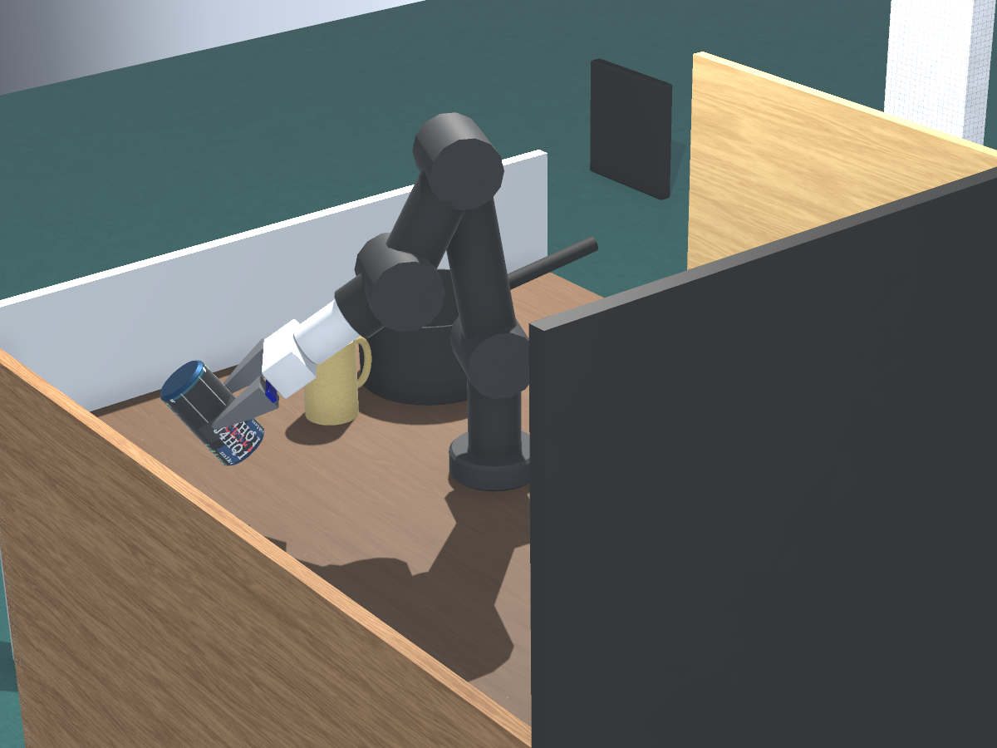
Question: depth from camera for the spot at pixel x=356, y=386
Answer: I'd say 2.90 m.

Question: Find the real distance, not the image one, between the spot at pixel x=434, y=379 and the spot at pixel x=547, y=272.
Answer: ~0.25 m

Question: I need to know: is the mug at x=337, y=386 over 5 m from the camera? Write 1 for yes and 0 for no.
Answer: 0

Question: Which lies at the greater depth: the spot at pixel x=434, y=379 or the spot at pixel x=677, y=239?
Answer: The spot at pixel x=677, y=239 is the more distant one.

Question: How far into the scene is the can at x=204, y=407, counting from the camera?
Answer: 2.61 m.

